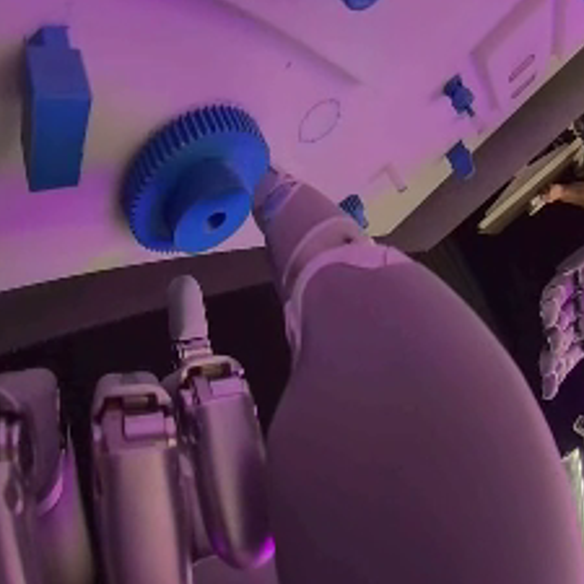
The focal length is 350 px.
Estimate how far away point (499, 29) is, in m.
0.145
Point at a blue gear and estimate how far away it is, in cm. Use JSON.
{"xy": [190, 185], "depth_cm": 11.5}
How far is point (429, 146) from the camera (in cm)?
24.4
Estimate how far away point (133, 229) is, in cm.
11.9
